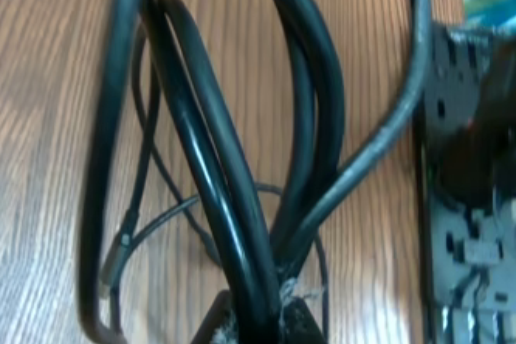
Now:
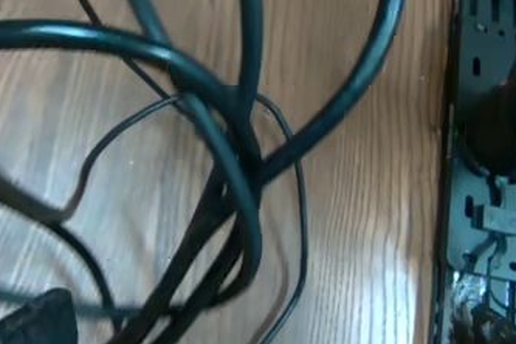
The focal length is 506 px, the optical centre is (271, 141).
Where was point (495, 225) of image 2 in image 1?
[476, 258]
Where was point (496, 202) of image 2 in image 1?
[474, 235]
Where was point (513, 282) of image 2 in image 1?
[500, 313]
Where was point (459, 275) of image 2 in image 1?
[448, 311]
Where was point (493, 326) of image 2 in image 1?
on the gripper
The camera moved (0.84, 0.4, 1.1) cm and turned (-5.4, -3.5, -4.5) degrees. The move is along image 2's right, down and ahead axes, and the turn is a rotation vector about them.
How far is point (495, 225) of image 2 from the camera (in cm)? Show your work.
Same point in image 1: (476, 258)
Lens distortion: small
Without the rotation = (476, 258) rotated by (5.4, 3.5, 4.5) degrees = (500, 228)
Disparity in x = 500 - 495 = 5 px, too small to triangulate
Depth by eye ≈ 34.2 cm
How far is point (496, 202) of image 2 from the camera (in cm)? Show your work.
Same point in image 1: (474, 235)
Lens distortion: small
Without the rotation = (474, 235) rotated by (5.4, 3.5, 4.5) degrees = (501, 205)
Disparity in x = 501 - 496 = 5 px, too small to triangulate
Depth by eye ≈ 35.5 cm
